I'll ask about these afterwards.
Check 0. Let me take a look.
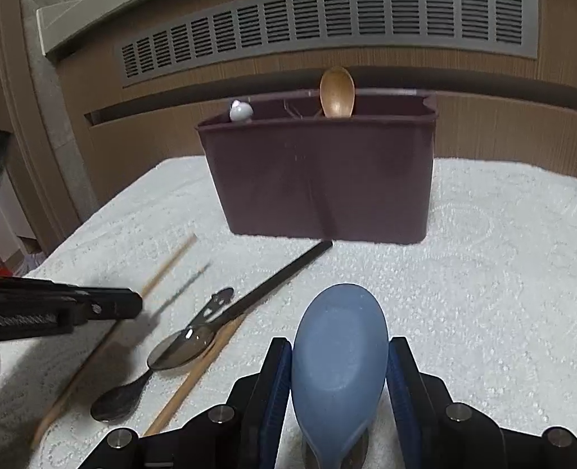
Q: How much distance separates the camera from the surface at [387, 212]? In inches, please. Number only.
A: 10.1
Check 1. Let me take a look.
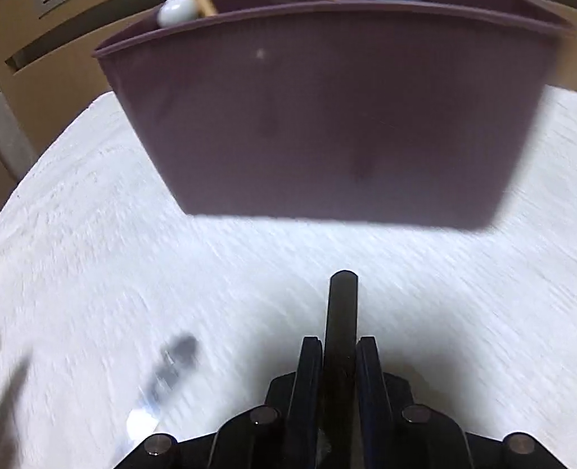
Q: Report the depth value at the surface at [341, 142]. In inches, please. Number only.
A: 5.3
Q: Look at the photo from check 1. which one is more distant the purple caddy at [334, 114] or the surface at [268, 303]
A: surface at [268, 303]
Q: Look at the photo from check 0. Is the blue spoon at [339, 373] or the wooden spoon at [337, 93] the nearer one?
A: blue spoon
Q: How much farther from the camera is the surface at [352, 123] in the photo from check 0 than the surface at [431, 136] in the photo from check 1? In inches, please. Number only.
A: 4.0
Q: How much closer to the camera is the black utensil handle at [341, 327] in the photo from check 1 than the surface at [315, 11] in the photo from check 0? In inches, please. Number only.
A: 8.4
